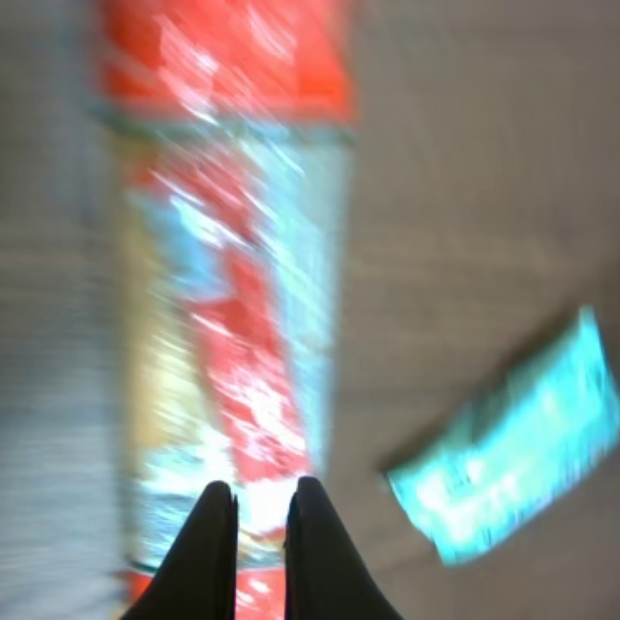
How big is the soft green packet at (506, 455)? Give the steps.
True span ≈ 13.0 cm
Opposite edges: (420, 527), (608, 371)
Span in the image = √((608 - 420)² + (527 - 371)²) = 244 px
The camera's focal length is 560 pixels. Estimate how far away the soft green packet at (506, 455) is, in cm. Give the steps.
Depth = focal length × true span / span in the image = 560 × 13.0 / 244 = 29.8 cm
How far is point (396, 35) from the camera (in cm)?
21.4
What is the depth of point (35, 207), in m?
0.196
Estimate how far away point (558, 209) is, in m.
0.267
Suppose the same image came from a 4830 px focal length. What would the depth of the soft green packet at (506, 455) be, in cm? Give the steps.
Depth = focal length × true span / span in the image = 4830 × 13.0 / 244 = 257.3 cm
